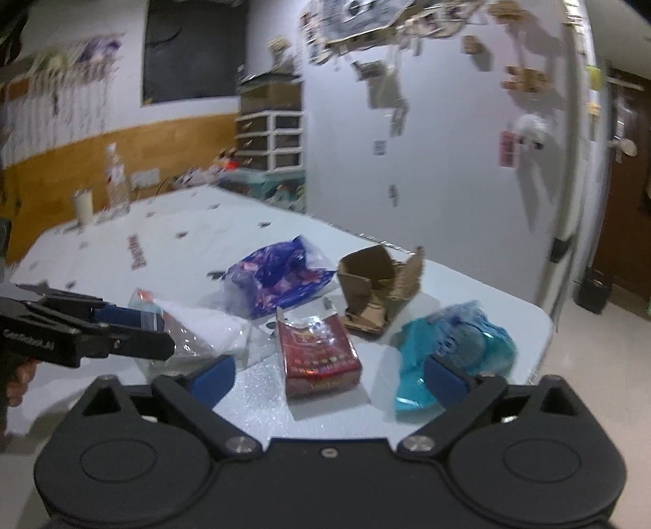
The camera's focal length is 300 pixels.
Along the viewing direction, how far away is the blue-purple plastic bag near <281, 277>?
Options: 11 cm | 16 cm | 23 cm | 33 cm

33 cm

Estimate the depth separation of the white cup near <83, 206> relative to the red cigarette pack near <317, 354>.
Options: 45 cm | 31 cm

45 cm

i need the depth for the teal bag near <452, 350>
Options: 30 cm | 12 cm | 19 cm

19 cm

